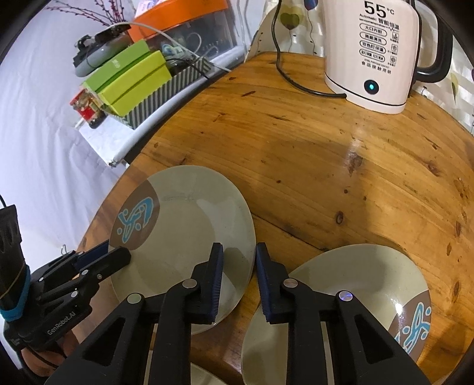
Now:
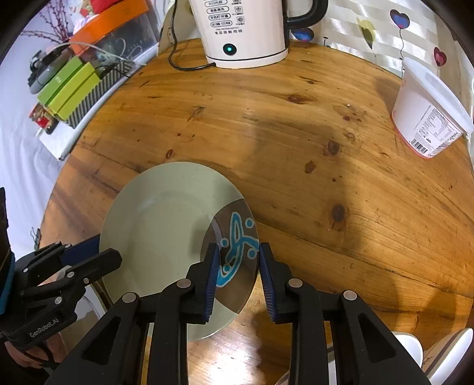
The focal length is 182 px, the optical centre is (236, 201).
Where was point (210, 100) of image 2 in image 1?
[365, 150]
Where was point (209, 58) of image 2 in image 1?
[339, 87]
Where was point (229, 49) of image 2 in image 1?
[371, 86]
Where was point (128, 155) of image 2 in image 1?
[263, 202]
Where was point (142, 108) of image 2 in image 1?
[263, 129]
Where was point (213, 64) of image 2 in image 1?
[343, 95]
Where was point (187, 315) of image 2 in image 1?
on the gripper
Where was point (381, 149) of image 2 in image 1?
out of view
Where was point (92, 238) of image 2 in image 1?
moved
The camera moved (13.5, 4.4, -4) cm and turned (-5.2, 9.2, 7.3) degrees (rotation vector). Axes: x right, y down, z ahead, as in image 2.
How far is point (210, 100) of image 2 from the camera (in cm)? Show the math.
Same point in image 1: (365, 150)
Lens distortion: too large to triangulate
Depth by eye ≈ 20.4 cm
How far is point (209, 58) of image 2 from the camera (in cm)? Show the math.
Same point in image 1: (339, 87)
Lens distortion: too large to triangulate
Depth by eye ≈ 23.3 cm
